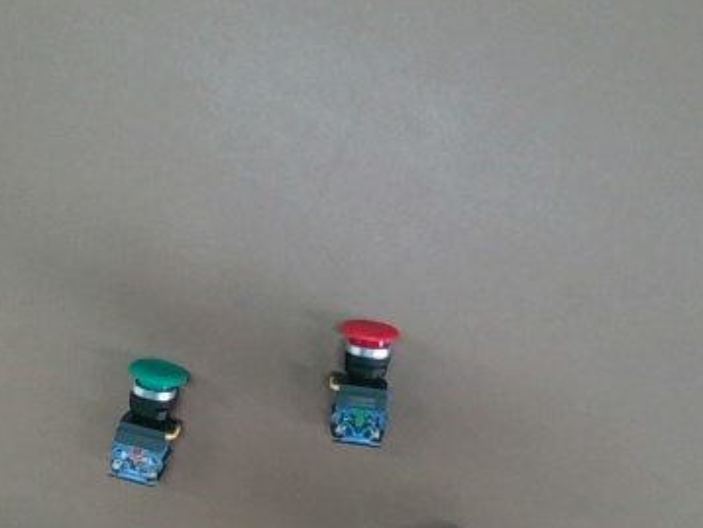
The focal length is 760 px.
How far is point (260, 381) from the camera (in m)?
0.518
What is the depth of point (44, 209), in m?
0.501
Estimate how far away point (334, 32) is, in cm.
48.1
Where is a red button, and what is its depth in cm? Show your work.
Location: (362, 332)
Opposite edges: (344, 334), (399, 334)
Apparent size = 399 - 344 = 55 px
Physical size ≈ 3.7 cm
Depth = focal length * physical size / apparent size = 760 * 3.7 / 55 = 51.1 cm
